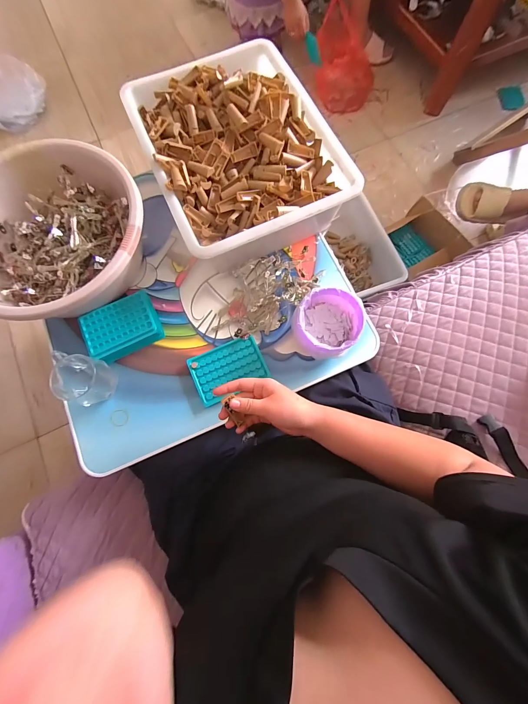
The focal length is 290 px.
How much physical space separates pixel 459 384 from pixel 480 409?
59 mm

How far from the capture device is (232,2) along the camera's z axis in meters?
1.263

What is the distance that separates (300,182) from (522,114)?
1.401m

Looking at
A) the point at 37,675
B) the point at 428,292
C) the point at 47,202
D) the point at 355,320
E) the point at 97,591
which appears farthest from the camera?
the point at 428,292

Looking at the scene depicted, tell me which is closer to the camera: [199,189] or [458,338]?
[199,189]

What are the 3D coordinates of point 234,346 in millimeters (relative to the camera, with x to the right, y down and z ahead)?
(-55, -11, 550)

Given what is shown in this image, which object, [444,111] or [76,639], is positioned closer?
[76,639]

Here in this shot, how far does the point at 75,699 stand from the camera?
128 millimetres

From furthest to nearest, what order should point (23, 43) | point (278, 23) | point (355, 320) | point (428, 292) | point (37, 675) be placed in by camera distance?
point (23, 43), point (278, 23), point (428, 292), point (355, 320), point (37, 675)

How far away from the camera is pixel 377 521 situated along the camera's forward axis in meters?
0.244

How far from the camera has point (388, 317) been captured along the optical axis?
654 millimetres

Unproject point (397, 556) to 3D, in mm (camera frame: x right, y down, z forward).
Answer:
(94, 144, 205)

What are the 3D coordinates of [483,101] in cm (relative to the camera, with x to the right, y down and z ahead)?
(99.0, -113.3, 131.4)

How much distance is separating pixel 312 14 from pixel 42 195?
1647mm

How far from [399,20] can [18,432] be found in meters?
2.399

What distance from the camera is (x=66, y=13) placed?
155.6cm

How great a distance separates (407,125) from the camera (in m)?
1.317

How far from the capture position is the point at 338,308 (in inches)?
20.56

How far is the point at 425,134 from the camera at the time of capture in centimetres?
131.2

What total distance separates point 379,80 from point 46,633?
2054 millimetres

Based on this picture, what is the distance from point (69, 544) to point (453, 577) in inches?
25.16

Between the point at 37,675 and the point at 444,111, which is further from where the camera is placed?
the point at 444,111

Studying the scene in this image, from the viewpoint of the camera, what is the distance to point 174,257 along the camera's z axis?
0.628 metres
